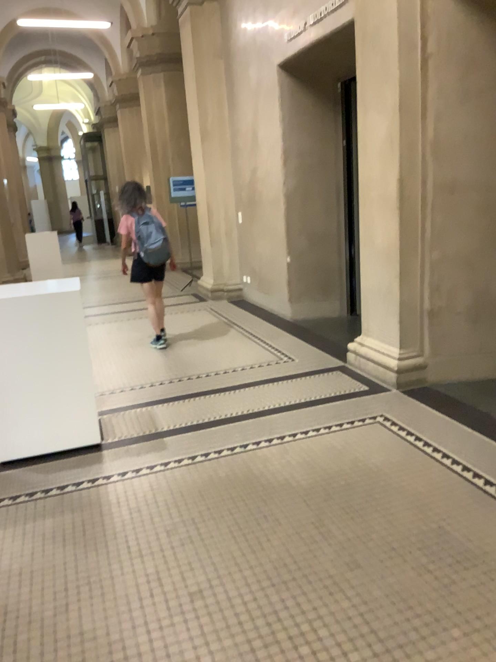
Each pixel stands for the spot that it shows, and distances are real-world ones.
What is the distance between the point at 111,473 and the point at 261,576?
3.99ft

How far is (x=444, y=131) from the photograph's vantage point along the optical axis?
3.72 meters

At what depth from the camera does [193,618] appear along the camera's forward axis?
195 cm

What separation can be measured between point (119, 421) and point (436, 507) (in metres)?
2.13

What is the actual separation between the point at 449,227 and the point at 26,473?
3.18m

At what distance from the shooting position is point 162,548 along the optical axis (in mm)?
2357

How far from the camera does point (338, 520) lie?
2475 mm

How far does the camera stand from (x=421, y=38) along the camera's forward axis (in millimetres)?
3590

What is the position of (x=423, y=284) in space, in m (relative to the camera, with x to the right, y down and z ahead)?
(1.29, -0.29, 4.00)

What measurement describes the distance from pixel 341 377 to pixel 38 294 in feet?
7.59

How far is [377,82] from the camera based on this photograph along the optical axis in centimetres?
382

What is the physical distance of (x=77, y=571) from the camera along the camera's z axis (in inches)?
88.3

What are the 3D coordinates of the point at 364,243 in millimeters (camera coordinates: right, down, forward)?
(931, -639, 4359)

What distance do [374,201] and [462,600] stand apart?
2887 millimetres

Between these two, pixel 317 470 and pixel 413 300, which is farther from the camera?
pixel 413 300

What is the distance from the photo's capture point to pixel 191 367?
481 cm

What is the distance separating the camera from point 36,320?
3186 mm

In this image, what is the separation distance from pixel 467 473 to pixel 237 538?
124 cm

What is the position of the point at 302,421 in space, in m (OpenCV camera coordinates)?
(0.36, 0.63, 3.55)

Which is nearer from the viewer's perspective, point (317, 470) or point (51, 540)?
point (51, 540)

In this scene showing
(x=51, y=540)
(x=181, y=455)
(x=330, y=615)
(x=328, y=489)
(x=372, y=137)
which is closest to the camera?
(x=330, y=615)

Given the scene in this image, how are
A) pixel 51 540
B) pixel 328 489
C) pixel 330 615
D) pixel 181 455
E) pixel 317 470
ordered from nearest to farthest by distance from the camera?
pixel 330 615
pixel 51 540
pixel 328 489
pixel 317 470
pixel 181 455

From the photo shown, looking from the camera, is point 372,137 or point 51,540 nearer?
point 51,540
